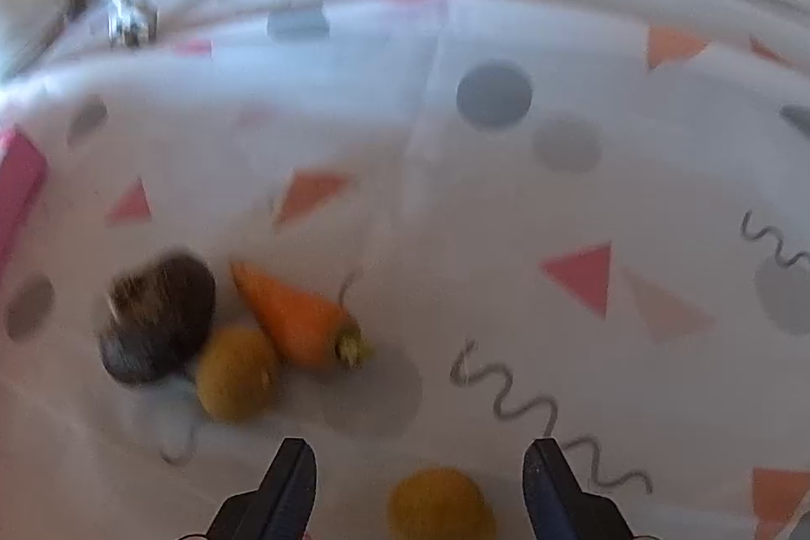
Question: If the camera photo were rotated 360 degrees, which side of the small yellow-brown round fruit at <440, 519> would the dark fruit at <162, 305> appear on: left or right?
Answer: left

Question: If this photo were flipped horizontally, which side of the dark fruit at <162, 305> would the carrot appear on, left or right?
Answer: left

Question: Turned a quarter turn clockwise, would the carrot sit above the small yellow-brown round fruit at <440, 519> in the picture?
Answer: yes

